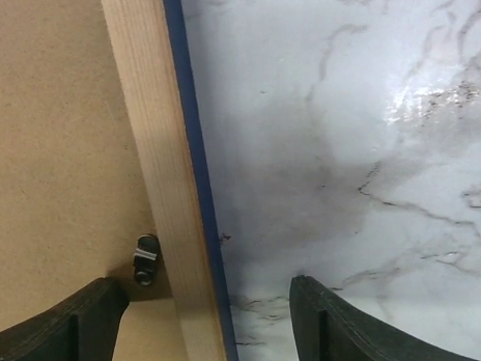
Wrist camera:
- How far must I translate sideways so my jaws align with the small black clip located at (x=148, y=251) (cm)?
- left: 2.0cm
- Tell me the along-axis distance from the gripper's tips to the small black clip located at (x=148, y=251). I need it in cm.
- approximately 0.7cm
